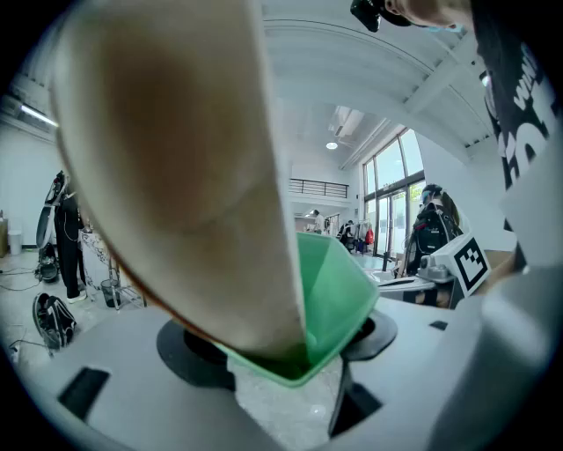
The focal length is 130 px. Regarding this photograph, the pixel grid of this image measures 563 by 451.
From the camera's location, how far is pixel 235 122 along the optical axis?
0.195 ft

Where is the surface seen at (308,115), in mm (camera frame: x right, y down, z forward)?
(1173, -4690, 4697)

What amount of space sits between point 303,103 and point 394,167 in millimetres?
4219

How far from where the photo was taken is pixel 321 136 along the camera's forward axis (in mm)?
5724

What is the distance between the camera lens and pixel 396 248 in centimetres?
359.8

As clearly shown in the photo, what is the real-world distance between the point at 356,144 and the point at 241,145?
23.427 feet

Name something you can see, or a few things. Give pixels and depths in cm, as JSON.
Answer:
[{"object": "beige handle", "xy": [207, 194], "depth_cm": 6.0}]

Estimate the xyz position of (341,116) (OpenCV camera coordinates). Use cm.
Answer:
(220.4, -393.8, 378.4)

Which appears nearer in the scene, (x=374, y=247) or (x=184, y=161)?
(x=184, y=161)

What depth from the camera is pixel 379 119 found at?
3.323 m

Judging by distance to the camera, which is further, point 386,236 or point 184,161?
point 386,236

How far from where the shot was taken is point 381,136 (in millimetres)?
3708

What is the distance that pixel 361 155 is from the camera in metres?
5.181

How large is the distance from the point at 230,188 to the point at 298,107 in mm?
6450

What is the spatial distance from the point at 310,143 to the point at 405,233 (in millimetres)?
6109

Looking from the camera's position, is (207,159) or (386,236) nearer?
(207,159)

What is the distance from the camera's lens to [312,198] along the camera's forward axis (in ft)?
21.316

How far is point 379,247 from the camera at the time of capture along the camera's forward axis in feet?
14.631
